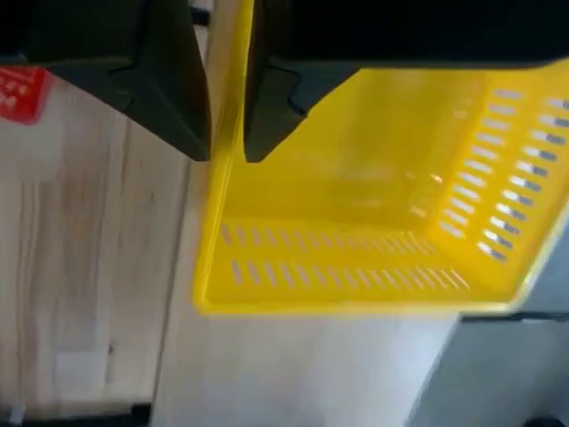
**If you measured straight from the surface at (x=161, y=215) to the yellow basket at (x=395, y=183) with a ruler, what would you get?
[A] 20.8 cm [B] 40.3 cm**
[A]

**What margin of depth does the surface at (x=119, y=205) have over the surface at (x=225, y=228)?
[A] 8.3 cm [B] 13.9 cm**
[B]

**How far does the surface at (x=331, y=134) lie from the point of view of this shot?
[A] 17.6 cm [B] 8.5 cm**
[A]

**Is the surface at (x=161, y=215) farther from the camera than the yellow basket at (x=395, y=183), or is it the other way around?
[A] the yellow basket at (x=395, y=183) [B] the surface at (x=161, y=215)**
[B]

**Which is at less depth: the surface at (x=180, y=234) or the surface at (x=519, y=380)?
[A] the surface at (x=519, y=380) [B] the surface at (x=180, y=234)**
[B]

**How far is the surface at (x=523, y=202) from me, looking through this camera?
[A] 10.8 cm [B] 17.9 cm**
[B]

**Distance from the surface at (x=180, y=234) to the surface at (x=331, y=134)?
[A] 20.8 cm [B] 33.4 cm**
[A]

